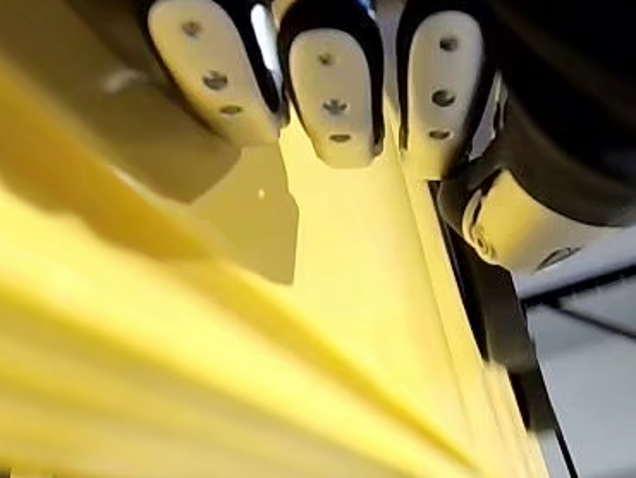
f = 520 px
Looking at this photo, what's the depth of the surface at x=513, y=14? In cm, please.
5.8 cm
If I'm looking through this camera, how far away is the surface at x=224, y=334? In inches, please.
4.0 in
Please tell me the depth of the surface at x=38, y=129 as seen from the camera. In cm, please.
8.4 cm
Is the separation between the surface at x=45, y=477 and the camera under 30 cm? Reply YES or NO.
YES
